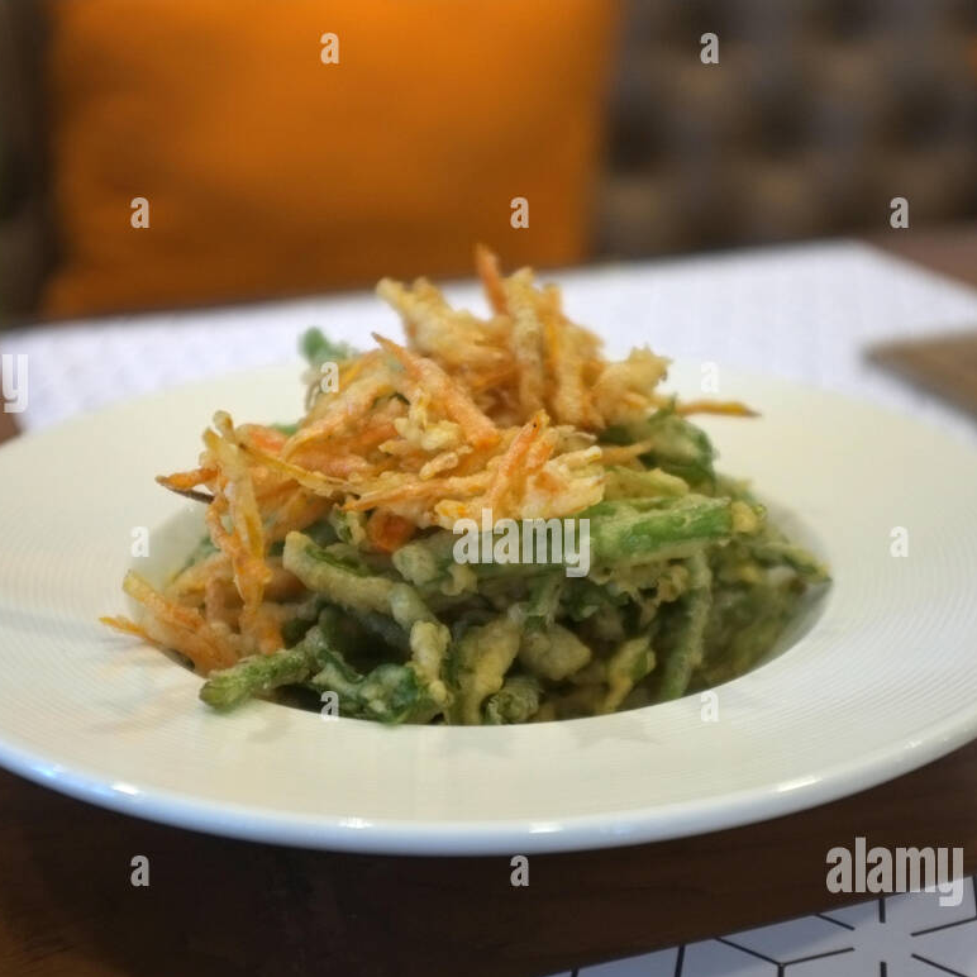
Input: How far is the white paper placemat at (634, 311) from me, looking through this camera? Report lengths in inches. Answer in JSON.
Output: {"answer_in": 32.4}
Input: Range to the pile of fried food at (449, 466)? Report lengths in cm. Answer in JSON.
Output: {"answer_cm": 47.7}
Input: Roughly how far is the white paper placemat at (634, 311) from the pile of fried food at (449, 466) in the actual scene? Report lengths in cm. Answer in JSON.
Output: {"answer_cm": 36.1}
